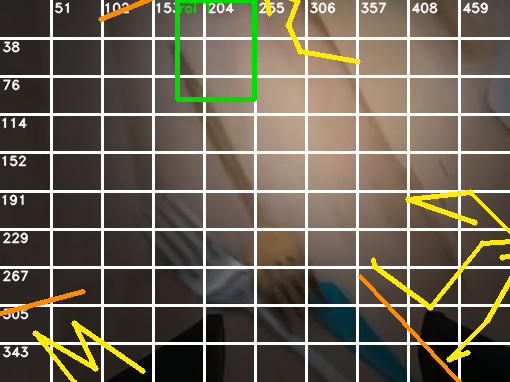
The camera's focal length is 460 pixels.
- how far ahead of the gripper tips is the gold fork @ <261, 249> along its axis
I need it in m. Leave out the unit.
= 0.113
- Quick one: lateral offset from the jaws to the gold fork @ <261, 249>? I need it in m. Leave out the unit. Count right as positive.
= -0.022
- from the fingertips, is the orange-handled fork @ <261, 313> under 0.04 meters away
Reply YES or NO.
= NO
